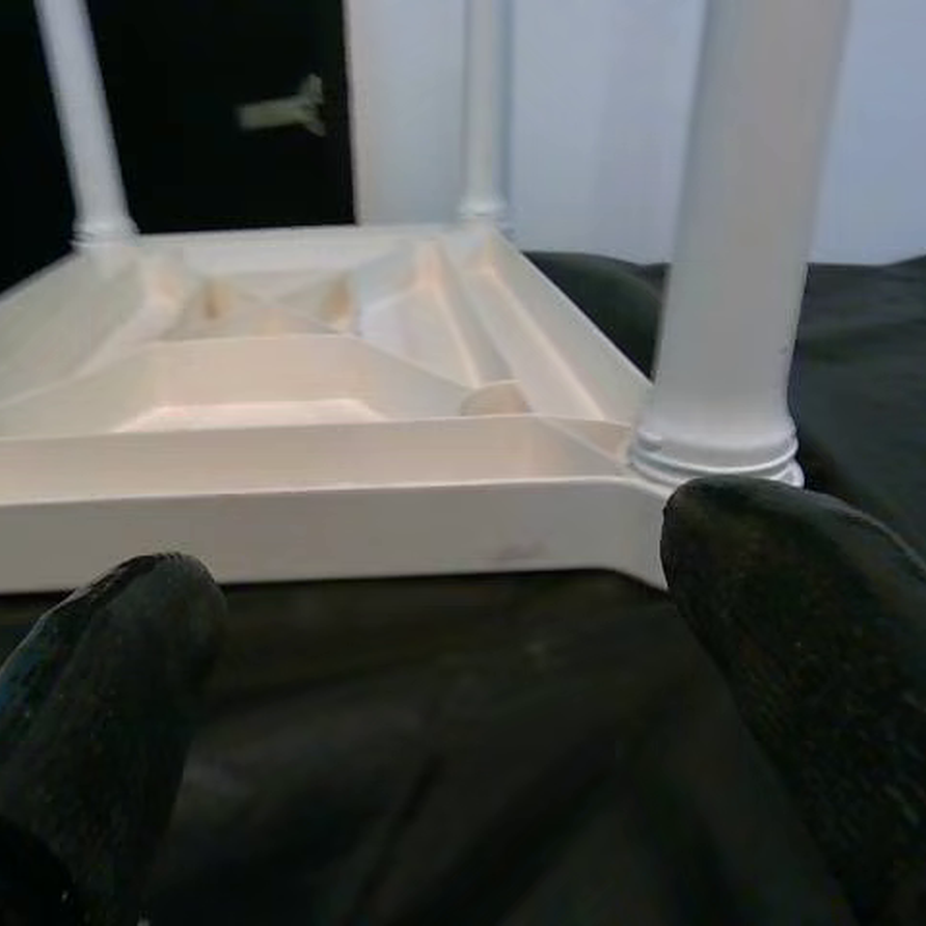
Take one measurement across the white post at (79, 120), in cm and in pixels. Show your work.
Physical span ≈ 3.8 cm
Endpoints: (61, 124), (109, 116)
Span in pixels = √((109 − 61)² + (124 − 116)²) = 49 px
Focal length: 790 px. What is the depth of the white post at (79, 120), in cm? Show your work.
Depth = focal length × physical span ÷ span in pixels = 790 × 3.8 ÷ 49 = 61.3 cm
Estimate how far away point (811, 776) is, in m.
0.07
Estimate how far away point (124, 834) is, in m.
0.07
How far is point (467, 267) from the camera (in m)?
0.57
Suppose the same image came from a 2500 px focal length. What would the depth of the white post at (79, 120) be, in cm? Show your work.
Depth = focal length × physical span ÷ span in pixels = 2500 × 3.8 ÷ 49 = 193.9 cm
